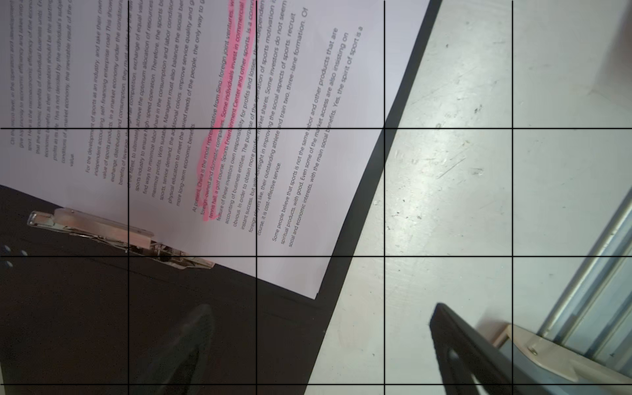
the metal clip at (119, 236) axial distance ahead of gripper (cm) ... 8.3
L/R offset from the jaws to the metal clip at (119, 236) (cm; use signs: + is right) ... -15.6
